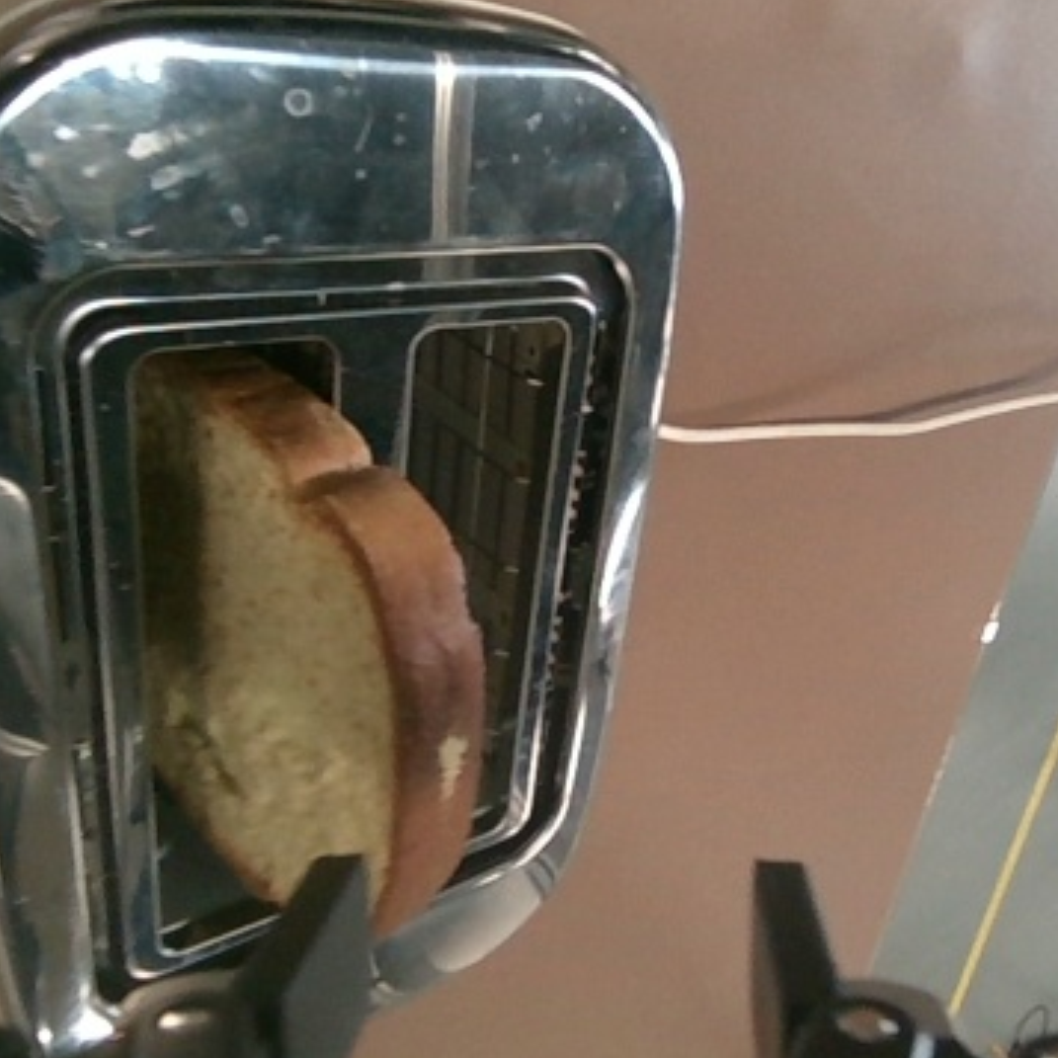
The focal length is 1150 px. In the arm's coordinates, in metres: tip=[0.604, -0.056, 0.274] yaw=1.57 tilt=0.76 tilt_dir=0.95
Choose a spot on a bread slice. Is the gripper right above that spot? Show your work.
Bread slice: pixel (312, 638)
Spot straight below the gripper: (414, 751)
Gap right in the picture ≈ -0.006 m
Gap up in the picture ≈ 0.014 m
Picture right, in the arm's axes = (cos(yaw), sin(yaw)) = (cos(1.57), sin(1.57)) = (0.001, 1.000)
Picture up, in the arm's axes = (-sin(yaw), cos(yaw)) = (-1.000, 0.001)
Move = gap right × picture right + gap up × picture up = -0.006 × (0.001, 1.000) + 0.014 × (-1.000, 0.001) = (-0.014, -0.006) m
New position = tip + move = (0.604, -0.056) + (-0.014, -0.006) = (0.590, -0.062) m
Distance to move = √((-0.014)² + (-0.006)²) = 0.015 m
Lined up (within 0.02 m)? 0.015 < 0.02, so yes
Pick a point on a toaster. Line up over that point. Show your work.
Toaster: pixel (81, 158)
Spot straight below the gripper: (414, 751)
Gap right in the picture ≈ -0.017 m
Gap up in the picture ≈ 0.093 m
Picture right, in the arm's axes = (cos(yaw), sin(yaw)) = (cos(1.57), sin(1.57)) = (0.001, 1.000)
Picture up, in the arm's axes = (-sin(yaw), cos(yaw)) = (-1.000, 0.001)
Move = gap right × picture right + gap up × picture up = -0.017 × (0.001, 1.000) + 0.093 × (-1.000, 0.001) = (-0.093, -0.017) m
New position = tip + move = (0.604, -0.056) + (-0.093, -0.017) = (0.511, -0.073) m
Distance to move = √((-0.093)² + (-0.017)²) = 0.095 m
Already lined up (within 0.02 m)? 0.095 ≥ 0.02, so no
